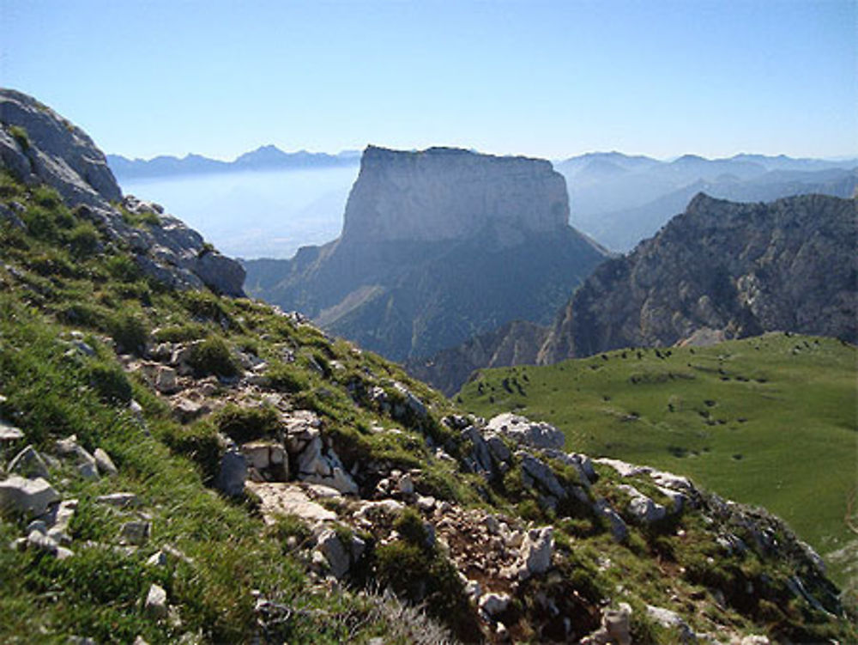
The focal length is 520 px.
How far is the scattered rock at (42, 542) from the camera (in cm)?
516.0
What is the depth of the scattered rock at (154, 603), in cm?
530.5
